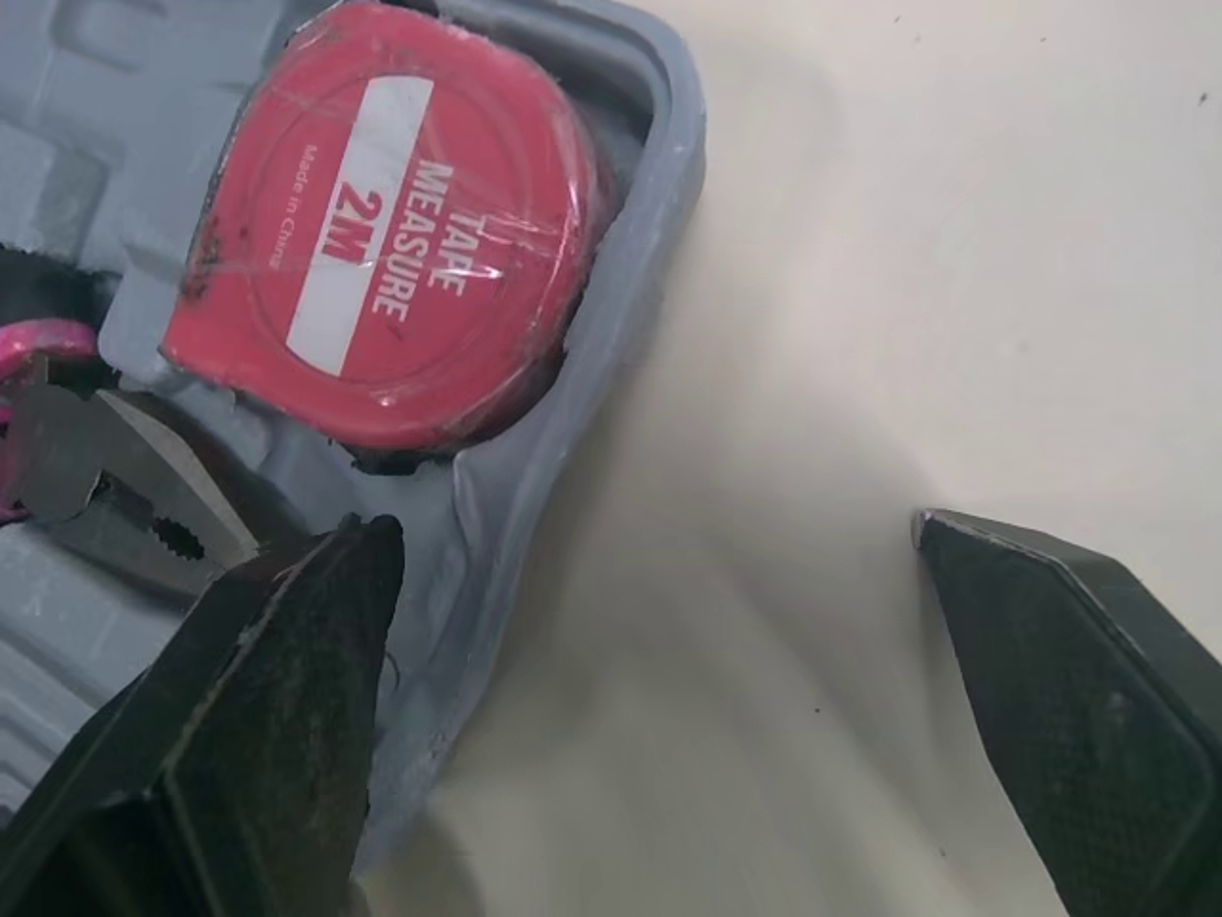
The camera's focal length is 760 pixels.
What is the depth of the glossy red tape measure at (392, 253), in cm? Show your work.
Real span ≈ 4.8 cm
Edges: (323, 433), (476, 35)
Apparent span = √((476 − 323)² + (433 − 35)²) = 426 px
Depth = focal length × real span / apparent span = 760 × 4.8 / 426 = 8.6 cm
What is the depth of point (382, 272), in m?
0.09
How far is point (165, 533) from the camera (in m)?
0.11
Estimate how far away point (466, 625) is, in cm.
9.4
